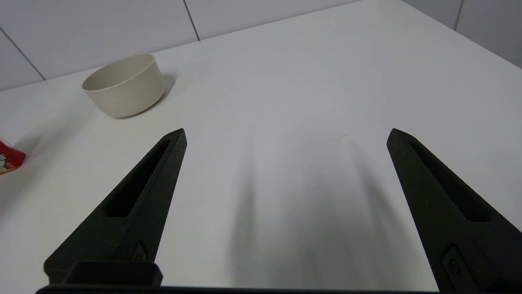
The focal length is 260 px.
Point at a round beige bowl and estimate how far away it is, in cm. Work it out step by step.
Location: (124, 87)
Edge pixels: (93, 101), (160, 72)
Size in the image = √((160 − 93)² + (101 − 72)²) = 73 px
Actual size ≈ 10.2 cm
Distance from the camera = focal length × actual size / size in the image = 260 × 10.2 / 73 = 36.3 cm
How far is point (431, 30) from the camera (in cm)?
42.1
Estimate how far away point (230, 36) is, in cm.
59.0
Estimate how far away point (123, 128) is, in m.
0.383
